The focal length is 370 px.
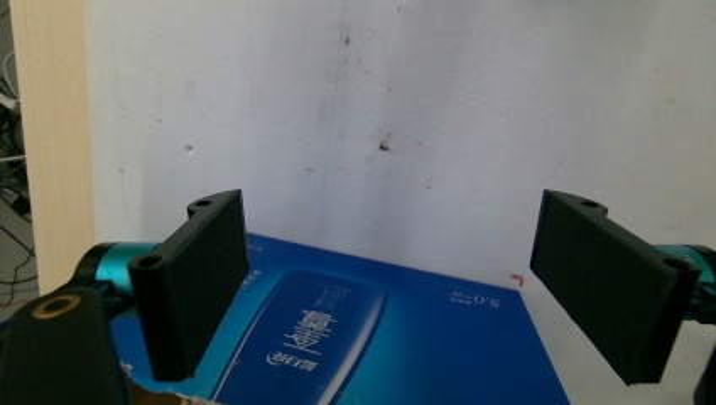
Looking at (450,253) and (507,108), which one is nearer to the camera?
(507,108)

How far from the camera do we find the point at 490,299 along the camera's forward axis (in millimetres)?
246

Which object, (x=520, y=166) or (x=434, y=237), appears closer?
(x=520, y=166)

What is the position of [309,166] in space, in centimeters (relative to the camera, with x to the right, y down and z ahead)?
(-3.6, -2.7, 27.3)

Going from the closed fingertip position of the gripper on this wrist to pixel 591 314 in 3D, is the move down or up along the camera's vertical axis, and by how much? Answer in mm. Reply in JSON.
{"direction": "down", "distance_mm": 18}

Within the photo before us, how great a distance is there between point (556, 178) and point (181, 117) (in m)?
0.277

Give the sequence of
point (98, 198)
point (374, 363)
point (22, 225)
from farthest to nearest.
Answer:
point (22, 225), point (98, 198), point (374, 363)

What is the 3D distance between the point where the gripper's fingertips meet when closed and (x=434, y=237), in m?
0.161

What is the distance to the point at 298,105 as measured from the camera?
264 millimetres

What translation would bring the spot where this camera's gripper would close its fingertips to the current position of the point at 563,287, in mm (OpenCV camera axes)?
(42, 14, -21)

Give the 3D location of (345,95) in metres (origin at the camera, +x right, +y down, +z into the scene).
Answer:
(-0.009, -0.075, 0.256)

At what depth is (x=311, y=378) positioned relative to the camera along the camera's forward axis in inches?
6.06

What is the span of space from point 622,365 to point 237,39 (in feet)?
0.914

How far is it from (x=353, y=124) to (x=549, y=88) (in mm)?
129

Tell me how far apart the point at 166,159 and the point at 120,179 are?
5.0cm

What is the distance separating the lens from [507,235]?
0.844 ft

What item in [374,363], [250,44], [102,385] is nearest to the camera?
[102,385]

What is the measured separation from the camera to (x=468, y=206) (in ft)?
0.846

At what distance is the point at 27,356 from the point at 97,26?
1.046 ft

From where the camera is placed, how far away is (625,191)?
0.778 ft

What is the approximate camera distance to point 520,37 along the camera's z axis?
8.96 inches

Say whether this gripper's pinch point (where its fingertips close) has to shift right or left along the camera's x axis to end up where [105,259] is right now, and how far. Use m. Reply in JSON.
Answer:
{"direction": "left", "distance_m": 0.064}

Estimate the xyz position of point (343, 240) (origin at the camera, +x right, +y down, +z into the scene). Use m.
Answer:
(-0.011, 0.029, 0.281)

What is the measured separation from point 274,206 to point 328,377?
15.7 centimetres

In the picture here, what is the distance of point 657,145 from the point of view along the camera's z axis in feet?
0.746

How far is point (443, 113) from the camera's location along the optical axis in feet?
0.809

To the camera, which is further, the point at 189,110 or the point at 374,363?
the point at 189,110
